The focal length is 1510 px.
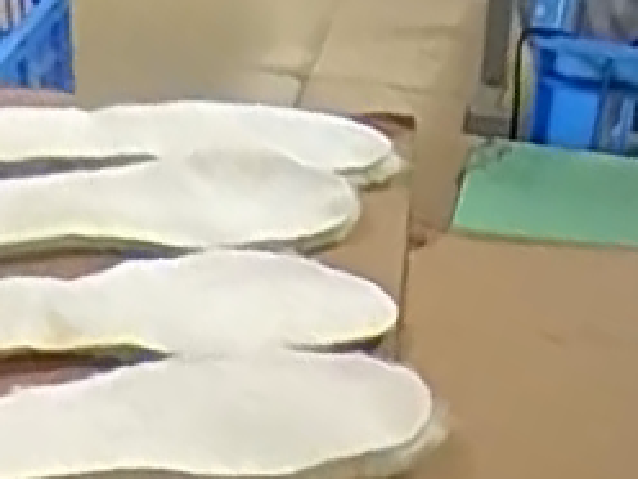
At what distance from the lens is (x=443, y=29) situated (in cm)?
276.6

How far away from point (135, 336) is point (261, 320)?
0.067 meters

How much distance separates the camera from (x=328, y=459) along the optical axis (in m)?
0.723

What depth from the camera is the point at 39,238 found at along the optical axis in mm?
887

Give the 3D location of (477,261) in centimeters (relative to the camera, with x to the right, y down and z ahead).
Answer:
(9.4, 1.3, 89.5)

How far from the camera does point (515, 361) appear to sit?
0.810m

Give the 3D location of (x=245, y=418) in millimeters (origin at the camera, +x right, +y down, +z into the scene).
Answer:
(-36, 88, 747)

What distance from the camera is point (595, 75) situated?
1.025 meters

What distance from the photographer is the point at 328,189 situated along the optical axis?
937 millimetres

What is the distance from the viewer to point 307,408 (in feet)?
2.455

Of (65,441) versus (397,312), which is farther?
(397,312)

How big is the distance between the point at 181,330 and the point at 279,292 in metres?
0.061

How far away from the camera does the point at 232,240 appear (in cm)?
88.9

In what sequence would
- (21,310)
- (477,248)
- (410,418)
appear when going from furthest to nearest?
1. (477,248)
2. (21,310)
3. (410,418)

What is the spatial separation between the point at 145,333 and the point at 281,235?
0.131 metres

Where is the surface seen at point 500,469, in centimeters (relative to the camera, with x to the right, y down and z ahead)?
(9.0, 11.4, 74.2)

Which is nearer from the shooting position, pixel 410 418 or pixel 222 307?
pixel 410 418

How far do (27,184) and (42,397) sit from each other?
211 mm

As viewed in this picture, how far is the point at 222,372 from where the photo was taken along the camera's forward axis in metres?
0.768

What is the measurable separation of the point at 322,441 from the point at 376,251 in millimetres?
202

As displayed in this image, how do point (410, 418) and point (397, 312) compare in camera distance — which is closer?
point (410, 418)

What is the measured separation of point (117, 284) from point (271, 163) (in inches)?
5.53

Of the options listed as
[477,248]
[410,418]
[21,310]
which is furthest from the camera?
[477,248]
